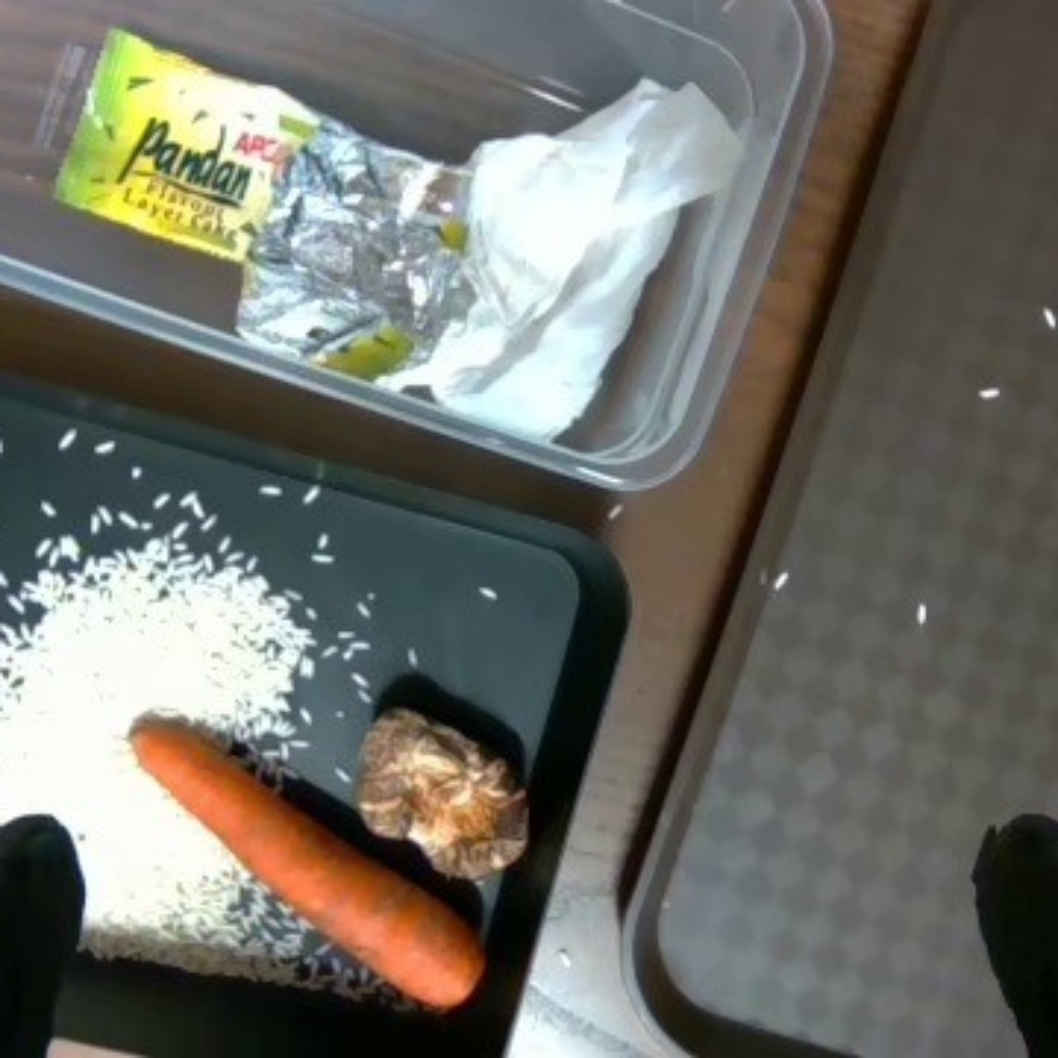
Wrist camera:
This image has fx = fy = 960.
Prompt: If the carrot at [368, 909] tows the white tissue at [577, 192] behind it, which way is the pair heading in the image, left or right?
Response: left

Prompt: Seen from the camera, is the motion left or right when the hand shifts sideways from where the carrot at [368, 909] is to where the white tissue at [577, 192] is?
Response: right

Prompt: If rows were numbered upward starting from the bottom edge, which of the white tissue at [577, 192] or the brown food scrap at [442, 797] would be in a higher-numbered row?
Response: the white tissue

